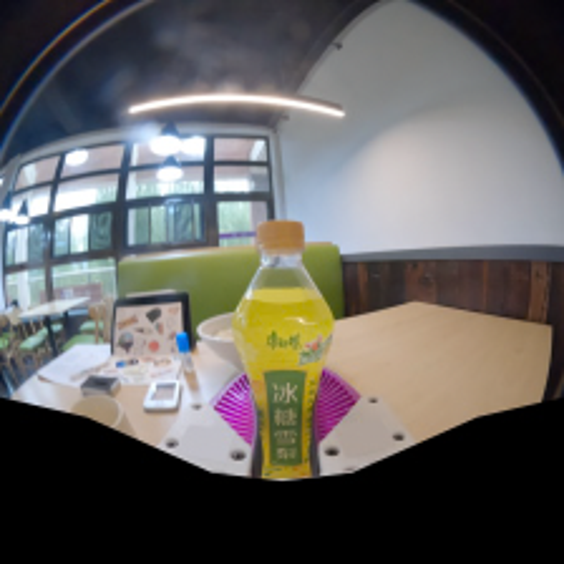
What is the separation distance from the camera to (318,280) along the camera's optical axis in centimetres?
133.5

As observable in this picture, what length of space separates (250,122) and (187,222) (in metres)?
1.88

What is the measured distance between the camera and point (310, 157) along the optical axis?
6.876 ft

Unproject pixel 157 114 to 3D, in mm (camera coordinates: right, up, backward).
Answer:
(-1764, 2326, -1959)

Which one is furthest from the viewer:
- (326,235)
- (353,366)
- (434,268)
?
(326,235)

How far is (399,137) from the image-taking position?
3.245 ft

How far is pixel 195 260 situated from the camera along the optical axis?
110.9 cm

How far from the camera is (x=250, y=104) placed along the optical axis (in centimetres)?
232.2

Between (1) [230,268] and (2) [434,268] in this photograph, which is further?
(1) [230,268]

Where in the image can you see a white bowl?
(215, 333)

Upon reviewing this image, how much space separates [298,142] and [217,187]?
1.36 metres

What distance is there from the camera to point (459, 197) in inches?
28.74

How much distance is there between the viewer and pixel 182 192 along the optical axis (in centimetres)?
274.7

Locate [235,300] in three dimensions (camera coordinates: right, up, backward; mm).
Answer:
(-261, -109, -1177)

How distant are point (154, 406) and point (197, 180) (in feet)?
10.64

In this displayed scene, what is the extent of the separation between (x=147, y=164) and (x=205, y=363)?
323.1 centimetres

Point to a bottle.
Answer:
[283,348]

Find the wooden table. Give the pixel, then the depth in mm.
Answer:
[441, 353], 356 mm

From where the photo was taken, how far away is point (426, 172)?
887 millimetres

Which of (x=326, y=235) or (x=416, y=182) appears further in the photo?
(x=326, y=235)

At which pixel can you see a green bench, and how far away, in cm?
(190,273), 109.9 cm
